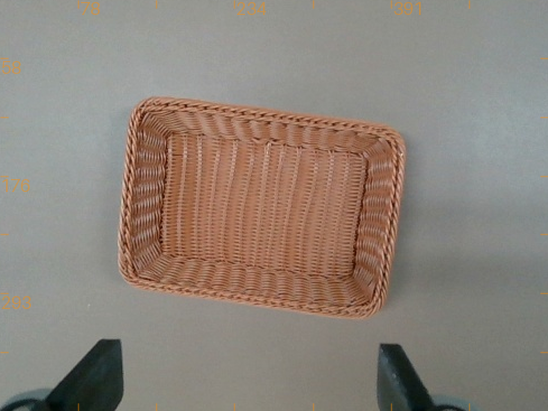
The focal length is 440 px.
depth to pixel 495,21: 56.2 cm
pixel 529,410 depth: 60.6 cm
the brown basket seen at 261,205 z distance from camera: 59.8 cm
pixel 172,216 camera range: 60.5 cm
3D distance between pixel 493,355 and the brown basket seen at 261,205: 38.7 cm
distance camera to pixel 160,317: 62.1 cm
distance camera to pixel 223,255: 60.8 cm
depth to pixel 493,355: 60.2 cm
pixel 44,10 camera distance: 58.8 cm
